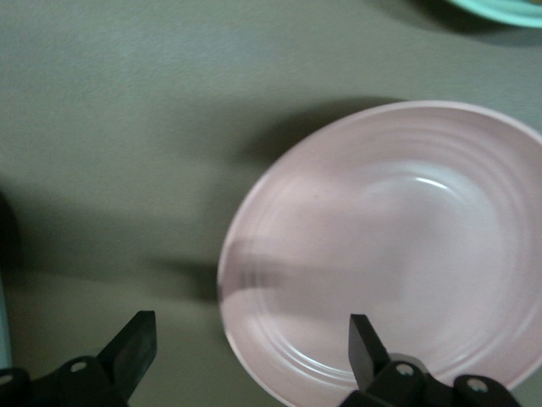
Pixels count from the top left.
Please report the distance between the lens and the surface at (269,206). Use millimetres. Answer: 176
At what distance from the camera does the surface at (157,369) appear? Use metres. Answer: 0.220
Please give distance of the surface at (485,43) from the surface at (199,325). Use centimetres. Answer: 22.3
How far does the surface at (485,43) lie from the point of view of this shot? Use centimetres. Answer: 16.0
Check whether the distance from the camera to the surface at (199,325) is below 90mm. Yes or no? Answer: no
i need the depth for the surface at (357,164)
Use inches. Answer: 7.0
